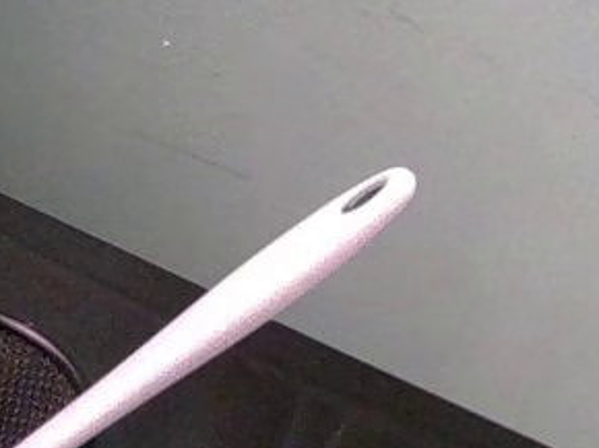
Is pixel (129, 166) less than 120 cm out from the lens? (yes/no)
Yes
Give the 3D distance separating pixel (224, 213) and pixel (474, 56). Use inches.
10.8 in
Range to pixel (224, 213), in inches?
31.1 in
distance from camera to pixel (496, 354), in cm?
76.0 cm
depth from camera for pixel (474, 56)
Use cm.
67.9 cm
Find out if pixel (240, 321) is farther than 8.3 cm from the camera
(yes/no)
Yes
